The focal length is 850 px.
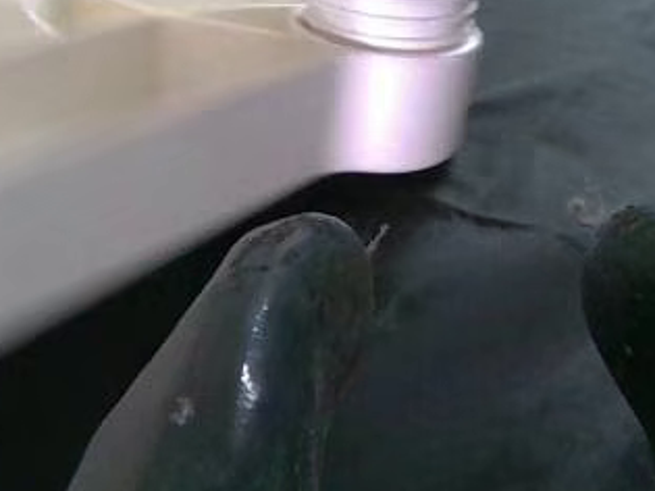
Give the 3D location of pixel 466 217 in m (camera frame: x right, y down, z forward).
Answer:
(0.042, -0.008, 0.253)

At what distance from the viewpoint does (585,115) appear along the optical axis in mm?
284

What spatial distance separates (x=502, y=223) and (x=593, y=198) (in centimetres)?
3.1

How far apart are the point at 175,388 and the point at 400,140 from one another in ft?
0.618

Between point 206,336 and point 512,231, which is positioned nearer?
point 206,336

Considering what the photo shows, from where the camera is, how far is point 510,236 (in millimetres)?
245

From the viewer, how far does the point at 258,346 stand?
6.9 centimetres

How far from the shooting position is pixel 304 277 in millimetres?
81

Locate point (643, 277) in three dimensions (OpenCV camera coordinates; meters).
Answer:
(0.031, 0.003, 0.080)

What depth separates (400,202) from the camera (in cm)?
25.9

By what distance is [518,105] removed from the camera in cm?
29.2

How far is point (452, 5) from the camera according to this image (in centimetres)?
23.5

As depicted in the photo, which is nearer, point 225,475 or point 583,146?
point 225,475

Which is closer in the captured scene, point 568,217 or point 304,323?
point 304,323

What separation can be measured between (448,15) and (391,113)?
0.032 metres

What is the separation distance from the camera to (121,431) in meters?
0.067

